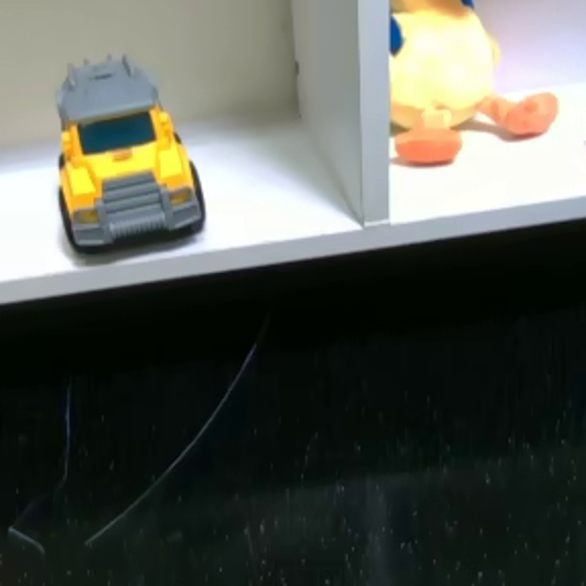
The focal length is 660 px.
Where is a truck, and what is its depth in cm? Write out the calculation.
Location: (129, 155)
Opposite edges: (60, 163), (180, 141)
Size in the image = √((180 − 60)² + (163 − 141)²) = 122 px
True size ≈ 5.5 cm
Distance = focal length × true size / size in the image = 660 × 5.5 / 122 = 29.8 cm
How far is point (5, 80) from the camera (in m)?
0.430
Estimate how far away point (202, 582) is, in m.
0.269
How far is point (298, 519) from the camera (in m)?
0.292
